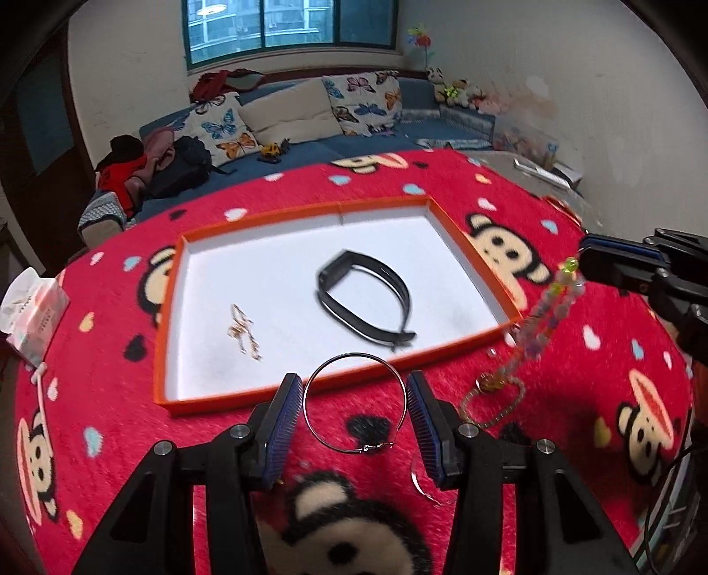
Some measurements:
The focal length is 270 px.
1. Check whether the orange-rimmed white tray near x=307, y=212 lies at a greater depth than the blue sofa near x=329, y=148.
no
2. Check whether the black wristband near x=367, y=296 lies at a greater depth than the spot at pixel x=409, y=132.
no
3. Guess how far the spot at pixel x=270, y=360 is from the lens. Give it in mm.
206
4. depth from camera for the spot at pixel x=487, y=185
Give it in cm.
41.1
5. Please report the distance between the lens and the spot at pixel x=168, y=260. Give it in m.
0.276
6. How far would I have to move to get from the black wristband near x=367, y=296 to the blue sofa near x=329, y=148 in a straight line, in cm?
139.5
